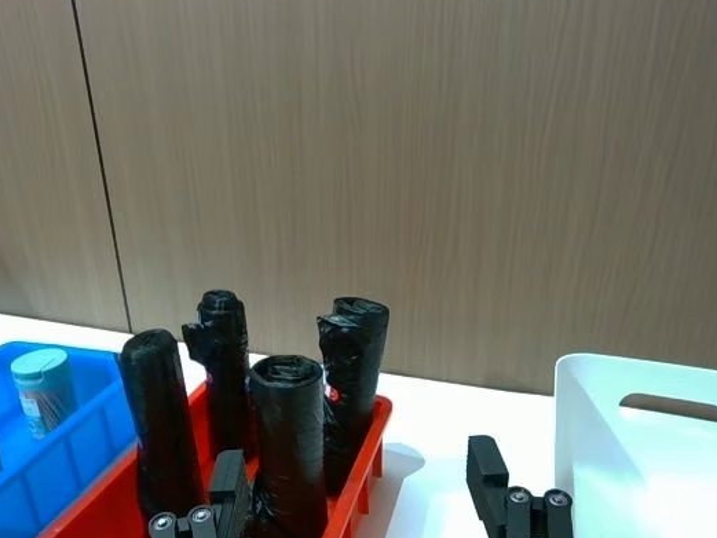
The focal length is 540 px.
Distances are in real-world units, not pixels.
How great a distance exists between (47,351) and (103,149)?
0.901 feet

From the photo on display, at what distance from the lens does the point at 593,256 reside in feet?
1.787

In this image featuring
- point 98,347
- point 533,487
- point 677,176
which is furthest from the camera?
point 98,347

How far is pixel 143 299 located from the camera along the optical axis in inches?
28.62

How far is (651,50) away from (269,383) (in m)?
0.422

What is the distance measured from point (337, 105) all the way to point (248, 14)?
0.431ft

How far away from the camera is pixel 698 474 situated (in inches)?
17.65

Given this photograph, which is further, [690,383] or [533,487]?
[533,487]

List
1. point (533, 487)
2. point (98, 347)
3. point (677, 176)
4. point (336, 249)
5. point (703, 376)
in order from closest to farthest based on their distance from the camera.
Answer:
point (703, 376), point (533, 487), point (677, 176), point (336, 249), point (98, 347)

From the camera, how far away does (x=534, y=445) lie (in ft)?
1.714

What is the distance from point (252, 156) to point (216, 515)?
52.1 centimetres

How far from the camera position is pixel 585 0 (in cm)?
47.3

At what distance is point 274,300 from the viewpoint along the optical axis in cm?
67.0

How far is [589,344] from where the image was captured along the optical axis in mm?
577

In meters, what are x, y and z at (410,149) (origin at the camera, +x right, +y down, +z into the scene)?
(0.053, -0.122, 0.561)

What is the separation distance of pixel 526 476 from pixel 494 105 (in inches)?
13.57

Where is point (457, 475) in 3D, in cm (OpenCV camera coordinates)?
(8.9, 18.7, 48.4)

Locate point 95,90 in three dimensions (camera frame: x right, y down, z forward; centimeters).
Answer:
(-31.4, -21.4, 64.3)

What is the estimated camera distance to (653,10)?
1.512ft

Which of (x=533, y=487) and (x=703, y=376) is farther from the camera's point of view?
(x=533, y=487)

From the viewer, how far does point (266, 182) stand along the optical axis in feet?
2.035

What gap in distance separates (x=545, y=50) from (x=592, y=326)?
0.913 ft
